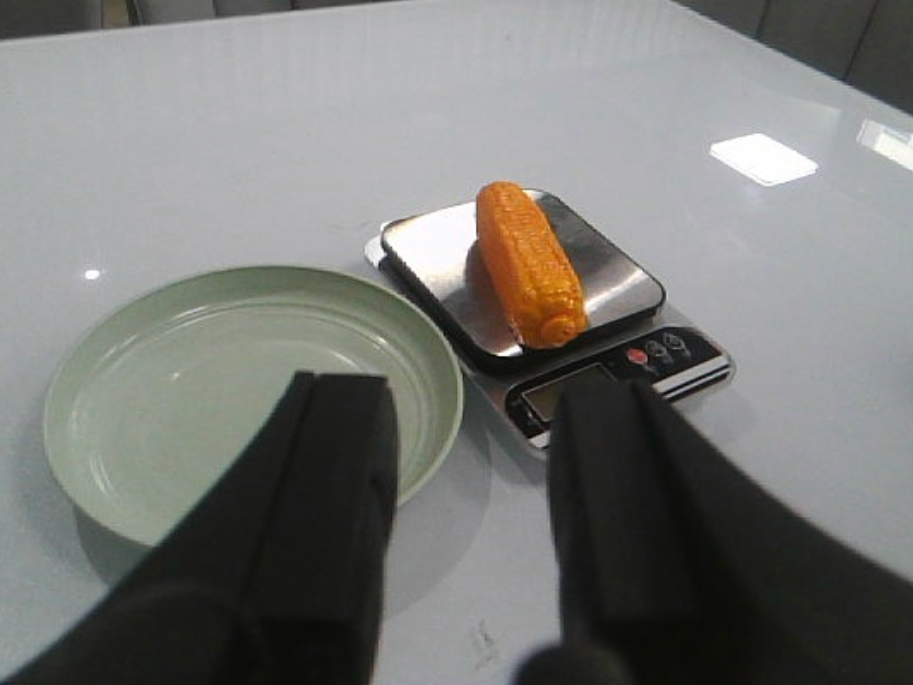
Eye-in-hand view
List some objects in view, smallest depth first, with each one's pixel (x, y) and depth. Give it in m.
1. light green plate: [161, 396], 0.427 m
2. digital kitchen scale: [632, 333], 0.494 m

